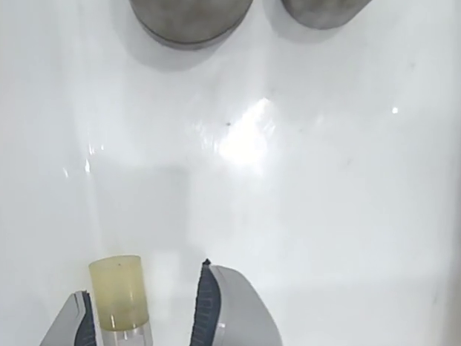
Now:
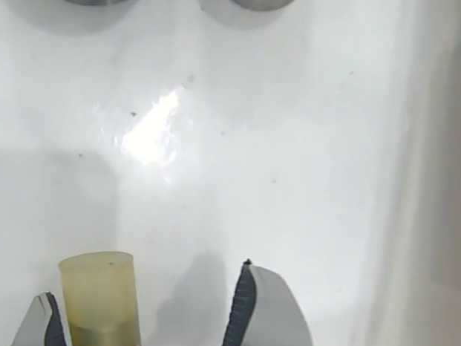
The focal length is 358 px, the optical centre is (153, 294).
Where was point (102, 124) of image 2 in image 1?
[201, 137]
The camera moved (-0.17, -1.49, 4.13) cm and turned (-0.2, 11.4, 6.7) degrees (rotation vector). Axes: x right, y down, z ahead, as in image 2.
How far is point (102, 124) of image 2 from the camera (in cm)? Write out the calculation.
Match in image 1: (201, 137)
Lens distortion: small
Corrected for the turn = (201, 137) rotated by (0.2, -11.4, -6.7) degrees = (111, 135)
Parallax in y = 135 - 124 = 11 px
Pixels from centre = 135 - 294 = -159 px
Depth = (focal length × move down - pixels from centre × move ahead) / parallax = (358 × (-1.49) - (-159) × 4.13) / 11 = (-533.42 - (-656.67)) / 11 = 123.25 / 11 = 11.2 cm
